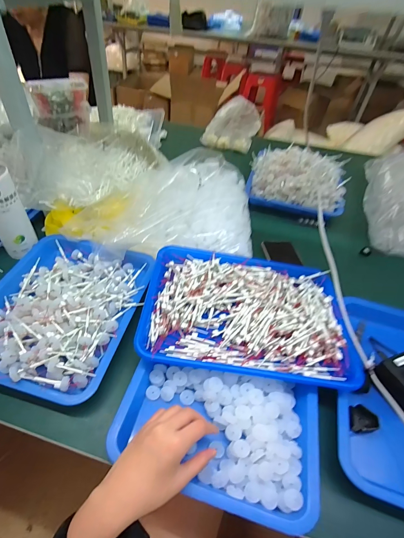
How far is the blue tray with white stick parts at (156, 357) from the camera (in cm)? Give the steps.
Endpoints: (133, 340), (364, 375)
Physical span ≈ 39.9 cm
Apparent span = √((364 - 133)² + (375 - 340)²) = 234 px
Focal length ≈ 270 px
Distance from the camera = focal length · physical span / apparent span = 270 · 39.9 / 234 = 46.0 cm
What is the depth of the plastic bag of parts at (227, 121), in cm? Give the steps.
Endpoints: (240, 95), (212, 148)
Physical span ≈ 21.8 cm
Apparent span = √((240 - 212)² + (148 - 95)²) = 60 px
Distance from the camera = focal length · physical span / apparent span = 270 · 21.8 / 60 = 98.1 cm
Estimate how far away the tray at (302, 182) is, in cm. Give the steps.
Endpoints: (246, 182), (345, 182)
Physical span ≈ 28.3 cm
Apparent span = 345 - 246 = 99 px
Distance from the camera = focal length · physical span / apparent span = 270 · 28.3 / 99 = 77.2 cm
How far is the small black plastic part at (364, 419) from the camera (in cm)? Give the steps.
Endpoints: (349, 419), (378, 419)
Physical span ≈ 4.3 cm
Apparent span = 378 - 349 = 29 px
Distance from the camera = focal length · physical span / apparent span = 270 · 4.3 / 29 = 40.0 cm
